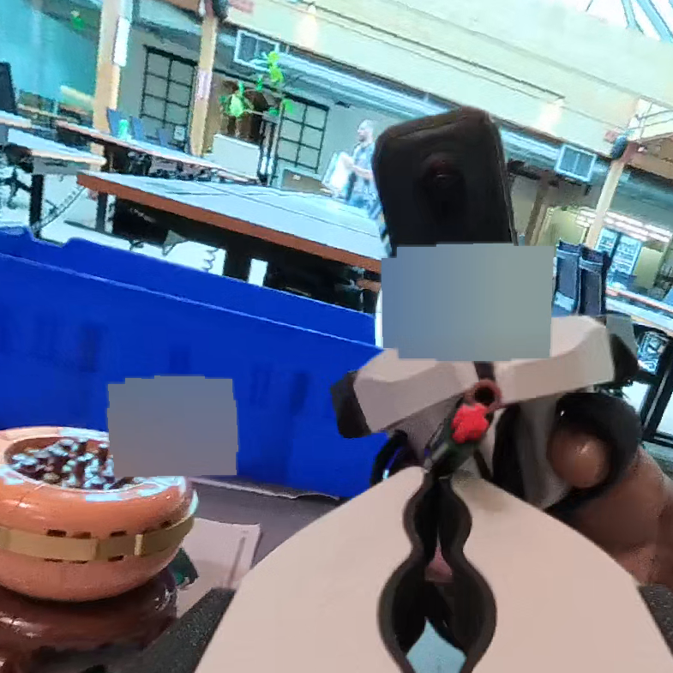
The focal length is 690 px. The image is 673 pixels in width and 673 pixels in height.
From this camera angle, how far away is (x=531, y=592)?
85 mm

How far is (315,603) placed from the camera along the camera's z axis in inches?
3.46

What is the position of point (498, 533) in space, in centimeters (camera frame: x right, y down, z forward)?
(2.5, 3.1, 10.0)

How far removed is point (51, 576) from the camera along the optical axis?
23.3 cm

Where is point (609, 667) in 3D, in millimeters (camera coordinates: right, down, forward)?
(32, 39, 70)

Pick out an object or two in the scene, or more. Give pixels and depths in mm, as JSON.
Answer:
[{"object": "orange round lego pot", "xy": [66, 515], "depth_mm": 231}, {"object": "thin dark green lego stem", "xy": [453, 453], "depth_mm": 122}, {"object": "blue bin", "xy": [115, 323], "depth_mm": 419}]

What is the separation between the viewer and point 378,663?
0.076 metres

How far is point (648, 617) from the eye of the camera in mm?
78

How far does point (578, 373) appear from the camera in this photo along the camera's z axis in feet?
0.452

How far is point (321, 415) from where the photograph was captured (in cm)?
43.6

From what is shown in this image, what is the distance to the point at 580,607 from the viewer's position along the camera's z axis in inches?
3.20
